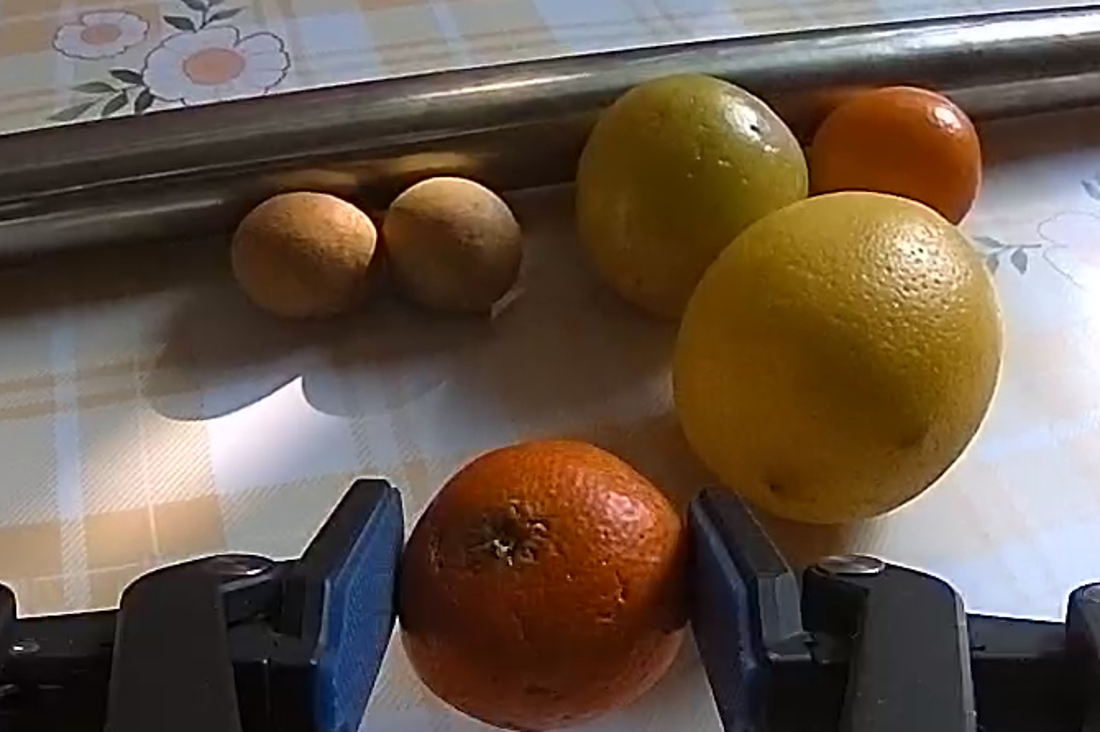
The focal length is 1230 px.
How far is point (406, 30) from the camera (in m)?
0.34
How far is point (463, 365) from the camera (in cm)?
23.9
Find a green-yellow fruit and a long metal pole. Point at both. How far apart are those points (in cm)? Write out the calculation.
Green-yellow fruit: at (692, 156), depth ≈ 23.1 cm
Long metal pole: at (171, 171), depth ≈ 24.4 cm
Difference across the image ≈ 10.4 cm
Depth difference = 24.4 − 23.1 = 1.3 cm
Straight-line distance = √(difference across the image² + depth difference²) = √(10.4² + 1.3²) = 10.5 cm
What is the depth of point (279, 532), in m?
0.20
